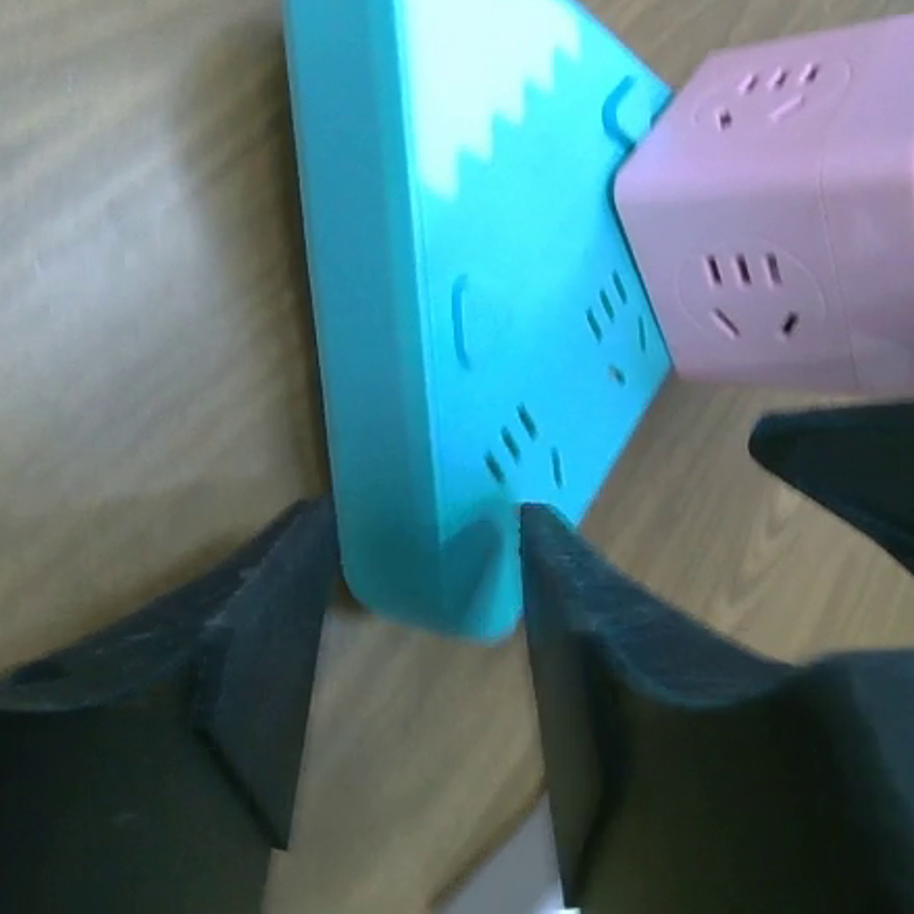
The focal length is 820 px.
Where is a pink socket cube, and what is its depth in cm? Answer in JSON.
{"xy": [808, 200], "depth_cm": 14.6}
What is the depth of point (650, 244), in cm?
17.4
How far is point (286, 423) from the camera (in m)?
0.166
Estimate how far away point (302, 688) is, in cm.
11.8
